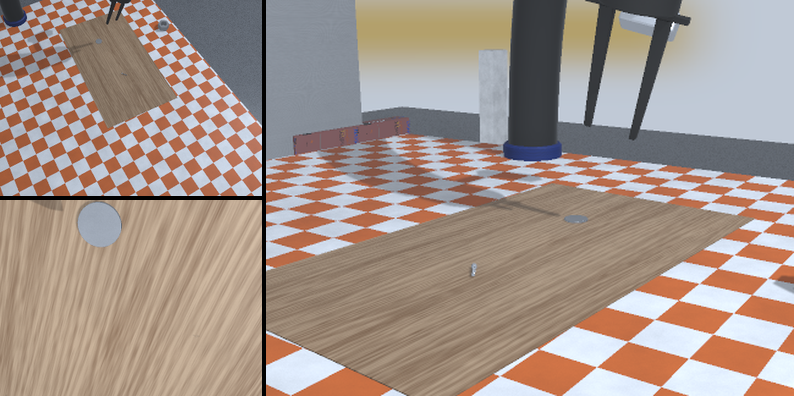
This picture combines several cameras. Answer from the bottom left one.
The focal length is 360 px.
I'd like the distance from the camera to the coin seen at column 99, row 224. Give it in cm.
19.9 cm
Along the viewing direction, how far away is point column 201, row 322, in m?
0.214 m
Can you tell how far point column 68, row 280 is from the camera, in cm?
22.0 cm
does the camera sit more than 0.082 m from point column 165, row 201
yes
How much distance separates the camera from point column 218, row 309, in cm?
20.9 cm
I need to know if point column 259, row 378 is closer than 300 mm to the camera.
yes
